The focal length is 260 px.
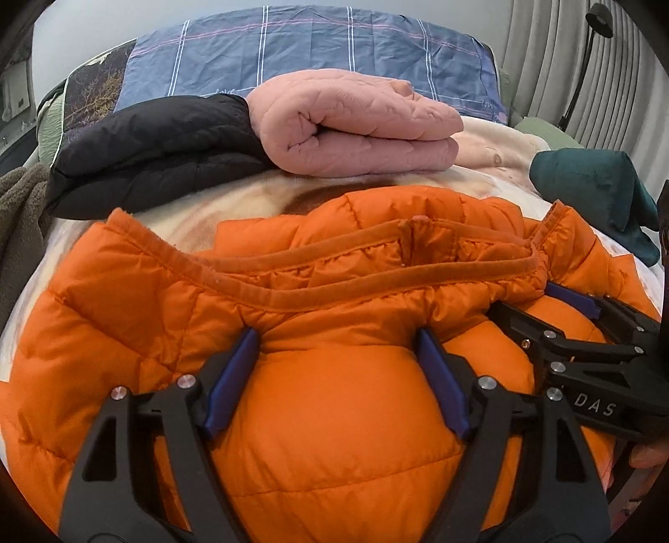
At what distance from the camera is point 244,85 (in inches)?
23.75

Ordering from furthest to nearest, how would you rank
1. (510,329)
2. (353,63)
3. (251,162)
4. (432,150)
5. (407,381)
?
(353,63) > (432,150) > (251,162) > (510,329) > (407,381)

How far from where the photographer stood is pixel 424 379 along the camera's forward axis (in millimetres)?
86

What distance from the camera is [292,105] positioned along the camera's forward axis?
15.6cm

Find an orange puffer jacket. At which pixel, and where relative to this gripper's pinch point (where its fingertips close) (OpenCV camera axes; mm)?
(293, 288), offset (-17, -26, -26)

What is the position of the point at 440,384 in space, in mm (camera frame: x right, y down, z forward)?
(36, 40, 77)

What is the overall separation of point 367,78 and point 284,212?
0.19 m

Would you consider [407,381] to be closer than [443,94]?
Yes

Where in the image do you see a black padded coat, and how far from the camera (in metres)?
[159, 150], 0.149 metres

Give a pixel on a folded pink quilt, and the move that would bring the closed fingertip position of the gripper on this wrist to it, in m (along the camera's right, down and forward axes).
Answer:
(356,134), offset (0.018, -0.151, 0.071)

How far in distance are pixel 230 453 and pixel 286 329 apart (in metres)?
0.05

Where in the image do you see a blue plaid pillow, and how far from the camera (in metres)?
(314, 54), 0.614 metres

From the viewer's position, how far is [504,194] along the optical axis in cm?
23.3

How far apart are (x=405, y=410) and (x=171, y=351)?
3.58 inches

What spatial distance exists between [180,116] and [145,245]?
145mm

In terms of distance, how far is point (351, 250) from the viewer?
0.11m

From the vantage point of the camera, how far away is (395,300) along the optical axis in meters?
0.10

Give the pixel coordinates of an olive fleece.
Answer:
[21, 234]

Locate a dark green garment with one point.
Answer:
(594, 188)

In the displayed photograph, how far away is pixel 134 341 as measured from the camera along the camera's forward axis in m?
0.07

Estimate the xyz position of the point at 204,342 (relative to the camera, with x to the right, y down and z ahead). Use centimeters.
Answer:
(-5.3, 3.1, 9.1)

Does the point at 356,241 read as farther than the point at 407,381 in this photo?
Yes

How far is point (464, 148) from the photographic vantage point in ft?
1.35
